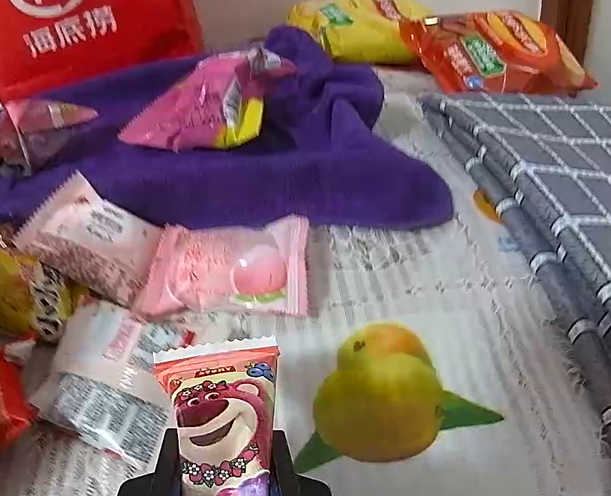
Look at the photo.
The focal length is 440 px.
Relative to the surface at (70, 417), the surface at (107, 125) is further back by twenty centimetres.
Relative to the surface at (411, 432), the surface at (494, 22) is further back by twenty-one centimetres.
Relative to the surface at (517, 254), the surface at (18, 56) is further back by thirteen centimetres.
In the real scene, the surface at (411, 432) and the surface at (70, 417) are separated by fourteen centimetres, point to point.
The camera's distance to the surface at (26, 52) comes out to thirty-five centimetres.
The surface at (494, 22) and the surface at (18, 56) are forty-six centimetres apart.
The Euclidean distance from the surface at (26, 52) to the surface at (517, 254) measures forty-five centimetres.
